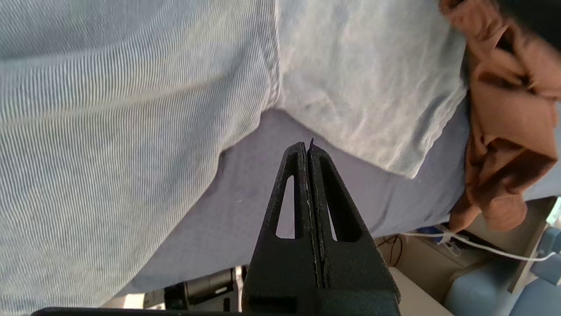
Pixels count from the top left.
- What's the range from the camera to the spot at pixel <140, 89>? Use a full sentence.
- From the look of it, the spot at pixel <140, 89> is 14.4 centimeters from the camera.
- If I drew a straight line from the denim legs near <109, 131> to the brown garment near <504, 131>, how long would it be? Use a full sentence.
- The denim legs near <109, 131> and the brown garment near <504, 131> are 37.0 centimeters apart.
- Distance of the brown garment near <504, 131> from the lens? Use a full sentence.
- The range from the camera to the brown garment near <504, 131> is 30.9 centimeters.
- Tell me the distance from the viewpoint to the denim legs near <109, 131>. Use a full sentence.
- Looking through the camera, the denim legs near <109, 131> are about 15.8 centimeters away.
